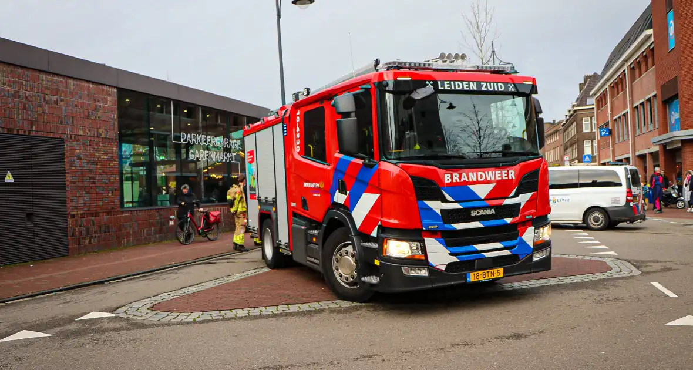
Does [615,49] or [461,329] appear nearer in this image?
[461,329]

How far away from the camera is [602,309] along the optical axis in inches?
243

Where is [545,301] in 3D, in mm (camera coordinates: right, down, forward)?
(2319, 1360, 6734)

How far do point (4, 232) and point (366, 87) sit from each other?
978 centimetres

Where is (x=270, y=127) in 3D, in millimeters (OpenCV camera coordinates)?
(-1296, -976, 9836)

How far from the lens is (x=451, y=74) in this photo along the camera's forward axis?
6621mm

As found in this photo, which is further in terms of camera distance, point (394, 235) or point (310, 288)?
point (310, 288)

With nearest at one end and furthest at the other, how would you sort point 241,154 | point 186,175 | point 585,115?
point 186,175, point 241,154, point 585,115

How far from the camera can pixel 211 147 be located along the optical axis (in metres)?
20.2

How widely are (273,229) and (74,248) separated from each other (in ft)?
22.1

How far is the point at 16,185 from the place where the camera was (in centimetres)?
1270

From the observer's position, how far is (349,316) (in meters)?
6.38

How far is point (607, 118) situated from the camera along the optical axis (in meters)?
48.2

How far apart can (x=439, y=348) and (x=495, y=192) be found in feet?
6.81

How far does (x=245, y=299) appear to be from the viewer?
24.9 feet

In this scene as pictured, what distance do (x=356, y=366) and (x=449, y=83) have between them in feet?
11.2

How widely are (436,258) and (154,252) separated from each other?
390 inches

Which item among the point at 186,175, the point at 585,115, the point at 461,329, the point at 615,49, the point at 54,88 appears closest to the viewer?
the point at 461,329

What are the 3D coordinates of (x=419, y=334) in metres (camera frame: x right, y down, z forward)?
(0.69, 1.42, 5.48)

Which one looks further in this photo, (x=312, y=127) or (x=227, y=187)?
(x=227, y=187)

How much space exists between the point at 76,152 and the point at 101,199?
138 centimetres

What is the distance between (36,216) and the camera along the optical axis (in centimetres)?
1307

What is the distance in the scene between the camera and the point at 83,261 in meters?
12.8
